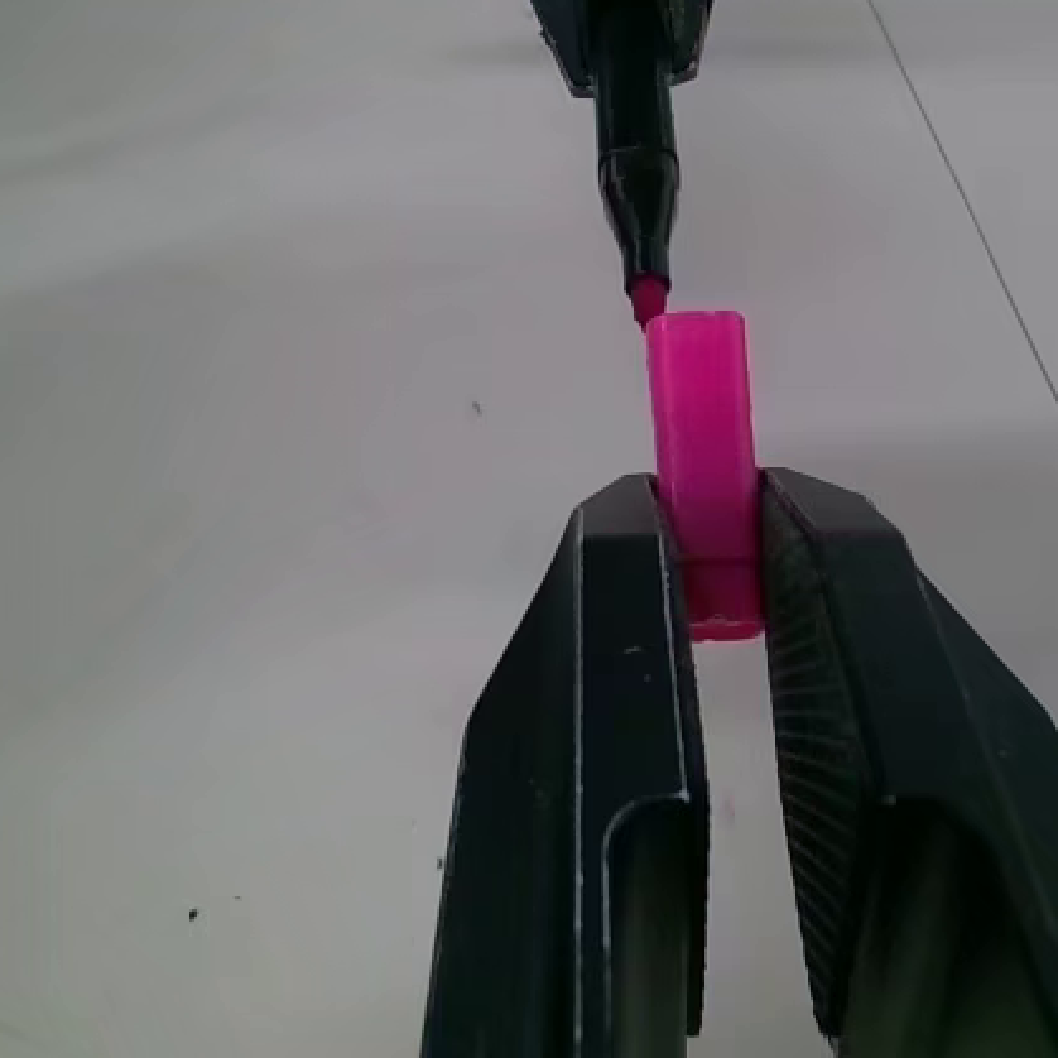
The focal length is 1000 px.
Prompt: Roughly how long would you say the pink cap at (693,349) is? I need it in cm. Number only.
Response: 3.3

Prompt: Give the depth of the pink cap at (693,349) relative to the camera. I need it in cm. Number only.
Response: 10.1

